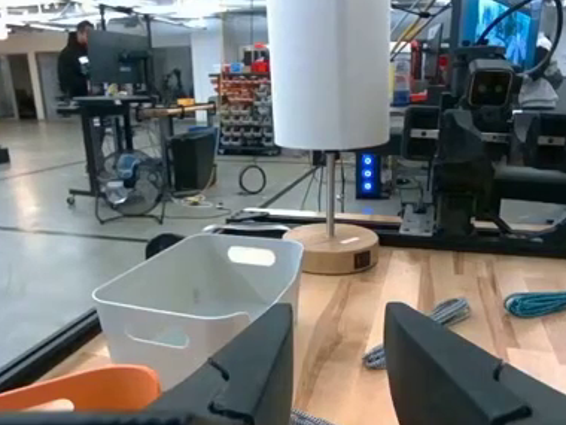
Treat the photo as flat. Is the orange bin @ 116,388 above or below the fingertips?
below
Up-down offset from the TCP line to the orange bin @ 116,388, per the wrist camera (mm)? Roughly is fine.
134 mm down
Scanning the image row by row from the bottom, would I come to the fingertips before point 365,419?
no
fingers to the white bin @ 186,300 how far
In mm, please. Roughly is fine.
405 mm
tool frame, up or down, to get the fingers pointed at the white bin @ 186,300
down
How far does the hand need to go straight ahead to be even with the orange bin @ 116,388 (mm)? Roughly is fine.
154 mm
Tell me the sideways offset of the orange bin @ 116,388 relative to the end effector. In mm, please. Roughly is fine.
122 mm left
